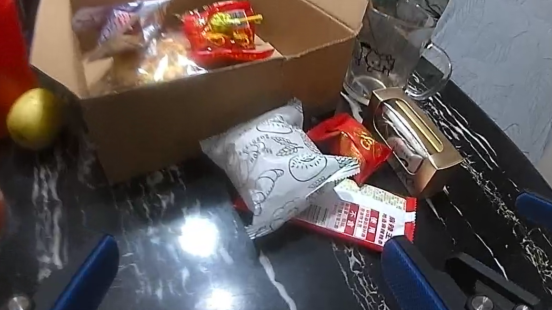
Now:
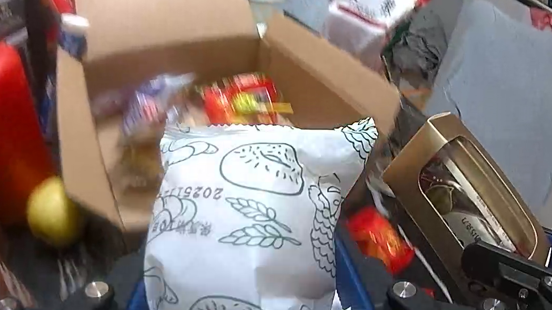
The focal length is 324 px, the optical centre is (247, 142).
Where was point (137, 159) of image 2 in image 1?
[113, 71]
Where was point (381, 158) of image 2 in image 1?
[355, 67]
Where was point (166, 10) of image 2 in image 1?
out of view
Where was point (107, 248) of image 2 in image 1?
[80, 152]
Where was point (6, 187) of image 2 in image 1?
out of view
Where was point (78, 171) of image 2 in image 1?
[47, 55]
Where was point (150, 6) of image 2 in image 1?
out of view
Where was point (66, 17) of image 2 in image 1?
out of view
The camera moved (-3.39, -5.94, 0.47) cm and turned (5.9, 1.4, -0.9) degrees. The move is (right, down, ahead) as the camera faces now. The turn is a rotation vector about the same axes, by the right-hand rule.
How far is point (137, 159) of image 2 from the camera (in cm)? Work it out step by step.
Same point in image 1: (113, 71)
Lens distortion: too large to triangulate
Depth by eye ≈ 29.8 cm
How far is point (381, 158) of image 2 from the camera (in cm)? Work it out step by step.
Same point in image 1: (355, 67)
Lens distortion: too large to triangulate
Depth by eye ≈ 32.0 cm
